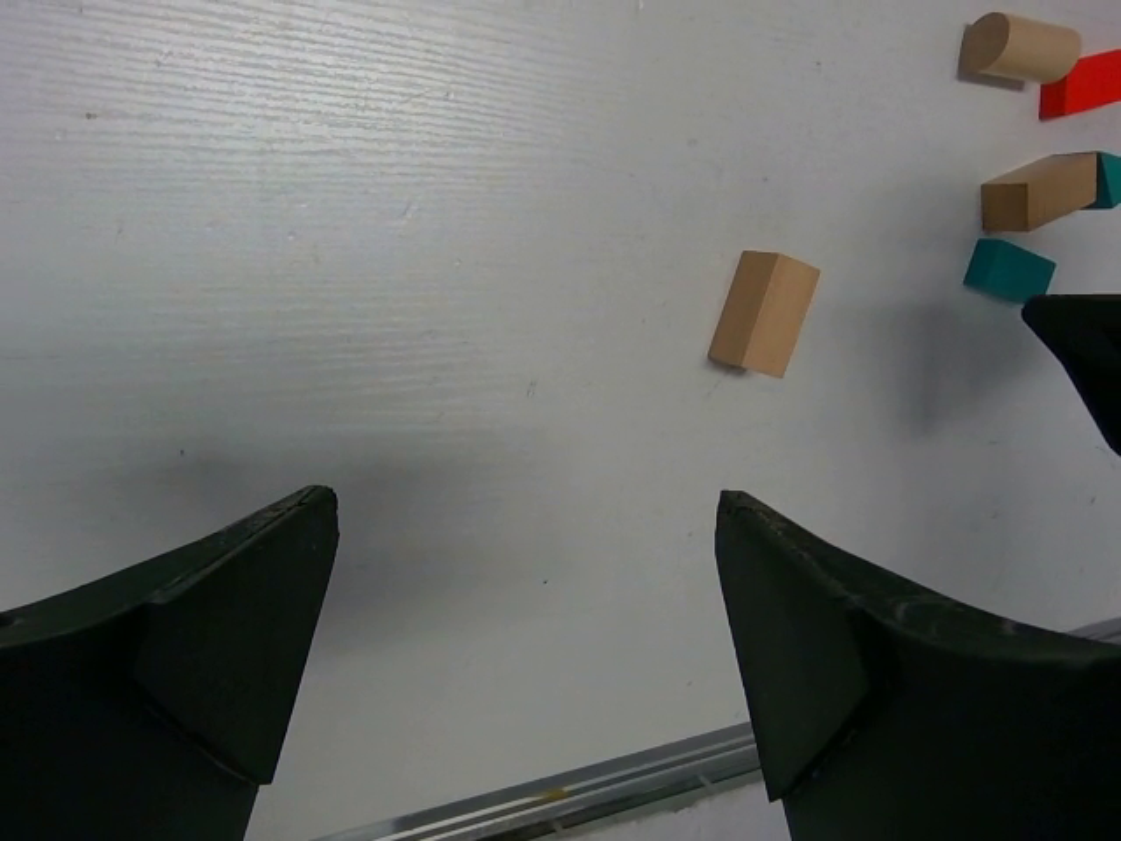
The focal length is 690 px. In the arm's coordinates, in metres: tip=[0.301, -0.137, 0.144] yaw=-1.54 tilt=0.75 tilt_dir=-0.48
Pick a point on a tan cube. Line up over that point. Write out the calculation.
Tan cube: at (773, 284)
Where the gripper would land: (395, 395)
Offset right in the image ≈ 0.153 m
Offset up in the image ≈ 0.040 m
Image right, in the arm's axes = (cos(yaw), sin(yaw)) = (cos(-1.54), sin(-1.54)) = (0.031, -1.000)
Image up, in the arm's axes = (-sin(yaw), cos(yaw)) = (1.000, 0.031)
Move = offset right × image right + offset up × image up = 0.153 × (0.031, -1.000) + 0.040 × (1.000, 0.031) = (0.045, -0.152) m
Target = tip + move = (0.301, -0.137) + (0.045, -0.152) = (0.346, -0.289) m
Distance to move = √(0.045² + (-0.152)²) = 0.159 m
Already lined up (within 0.02 m)? 0.159 ≥ 0.02, so no
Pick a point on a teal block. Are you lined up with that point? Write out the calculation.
Teal block: at (1009, 272)
Where the gripper would land: (395, 395)
Offset right in the image ≈ 0.320 m
Offset up in the image ≈ 0.045 m
Image right, in the arm's axes = (cos(yaw), sin(yaw)) = (cos(-1.54), sin(-1.54)) = (0.031, -1.000)
Image up, in the arm's axes = (-sin(yaw), cos(yaw)) = (1.000, 0.031)
Move = offset right × image right + offset up × image up = 0.320 × (0.031, -1.000) + 0.045 × (1.000, 0.031) = (0.055, -0.319) m
Target = tip + move = (0.301, -0.137) + (0.055, -0.319) = (0.356, -0.456) m
Distance to move = √(0.055² + (-0.319)²) = 0.324 m
Lined up (within 0.02 m)? 0.324 ≥ 0.02, so no
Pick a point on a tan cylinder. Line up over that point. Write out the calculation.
Tan cylinder: at (1006, 44)
Where the gripper would land: (395, 395)
Offset right in the image ≈ 0.272 m
Offset up in the image ≈ 0.145 m
Image right, in the arm's axes = (cos(yaw), sin(yaw)) = (cos(-1.54), sin(-1.54)) = (0.031, -1.000)
Image up, in the arm's axes = (-sin(yaw), cos(yaw)) = (1.000, 0.031)
Move = offset right × image right + offset up × image up = 0.272 × (0.031, -1.000) + 0.145 × (1.000, 0.031) = (0.153, -0.268) m
Target = tip + move = (0.301, -0.137) + (0.153, -0.268) = (0.454, -0.405) m
Distance to move = √(0.153² + (-0.268)²) = 0.309 m
Already lined up (within 0.02 m)? 0.309 ≥ 0.02, so no
